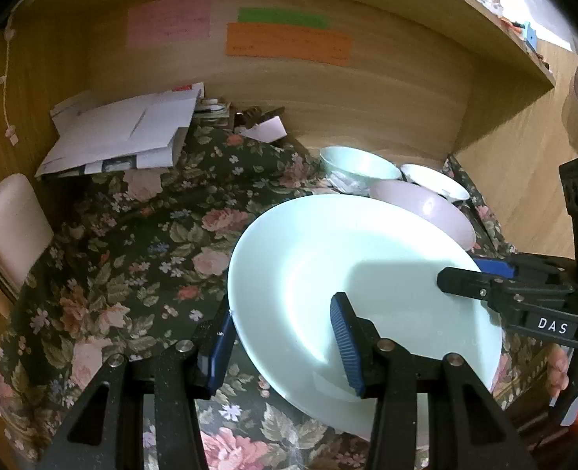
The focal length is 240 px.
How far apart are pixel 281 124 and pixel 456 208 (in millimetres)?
290

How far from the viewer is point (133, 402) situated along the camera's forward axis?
51 millimetres

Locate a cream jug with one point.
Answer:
[8,228]

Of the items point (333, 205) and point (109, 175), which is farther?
point (109, 175)

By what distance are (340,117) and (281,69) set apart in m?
0.14

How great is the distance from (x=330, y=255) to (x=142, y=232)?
23.3cm

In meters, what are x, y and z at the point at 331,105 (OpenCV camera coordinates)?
(0.077, -0.233, 0.382)

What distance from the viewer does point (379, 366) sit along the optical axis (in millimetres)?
68

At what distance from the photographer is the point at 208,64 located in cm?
30.0

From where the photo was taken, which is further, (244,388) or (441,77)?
(441,77)

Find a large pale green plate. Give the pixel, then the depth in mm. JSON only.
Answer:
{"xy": [355, 282], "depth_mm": 146}

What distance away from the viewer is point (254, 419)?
0.13 metres

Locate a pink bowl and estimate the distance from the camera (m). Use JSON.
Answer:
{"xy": [426, 204], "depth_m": 0.320}

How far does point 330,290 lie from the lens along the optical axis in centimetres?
13.8

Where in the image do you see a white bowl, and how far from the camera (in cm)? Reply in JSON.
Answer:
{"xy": [434, 181], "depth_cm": 42.2}

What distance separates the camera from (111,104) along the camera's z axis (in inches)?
9.24

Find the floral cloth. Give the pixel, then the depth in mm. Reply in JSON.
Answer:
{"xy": [129, 260], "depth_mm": 227}

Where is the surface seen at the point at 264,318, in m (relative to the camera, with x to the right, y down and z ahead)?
(-0.012, 0.039, 0.107)

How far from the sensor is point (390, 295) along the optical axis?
0.14 meters

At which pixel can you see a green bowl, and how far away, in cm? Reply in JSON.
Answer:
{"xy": [357, 165], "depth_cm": 43.8}

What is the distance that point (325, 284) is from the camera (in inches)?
5.53

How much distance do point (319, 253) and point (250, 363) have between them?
10.0cm

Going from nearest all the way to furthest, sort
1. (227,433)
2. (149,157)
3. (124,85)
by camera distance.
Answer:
1. (227,433)
2. (149,157)
3. (124,85)
